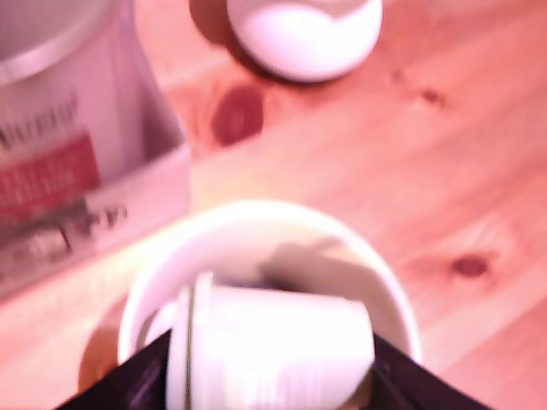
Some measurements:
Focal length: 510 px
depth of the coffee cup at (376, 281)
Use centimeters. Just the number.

15.4

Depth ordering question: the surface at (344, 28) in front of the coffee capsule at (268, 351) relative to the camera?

No

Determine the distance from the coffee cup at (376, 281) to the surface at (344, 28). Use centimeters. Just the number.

14.9

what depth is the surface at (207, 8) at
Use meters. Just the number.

0.290

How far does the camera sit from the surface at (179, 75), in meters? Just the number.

0.266

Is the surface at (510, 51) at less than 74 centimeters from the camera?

Yes

